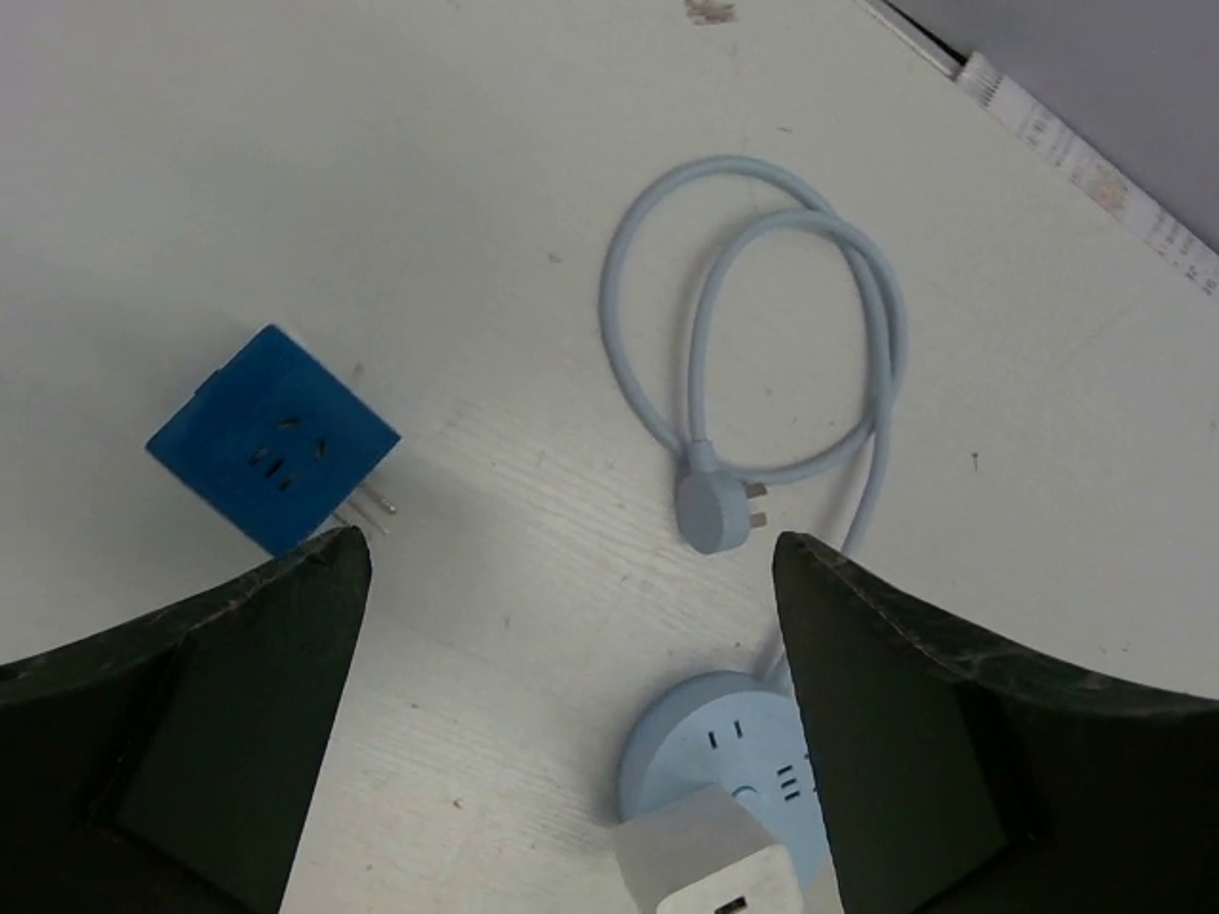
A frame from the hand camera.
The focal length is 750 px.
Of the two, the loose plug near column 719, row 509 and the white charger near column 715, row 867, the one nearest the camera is the white charger.
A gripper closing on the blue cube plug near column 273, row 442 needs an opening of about 6 centimeters.
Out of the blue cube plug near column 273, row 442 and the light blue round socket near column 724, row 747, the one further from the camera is the light blue round socket.
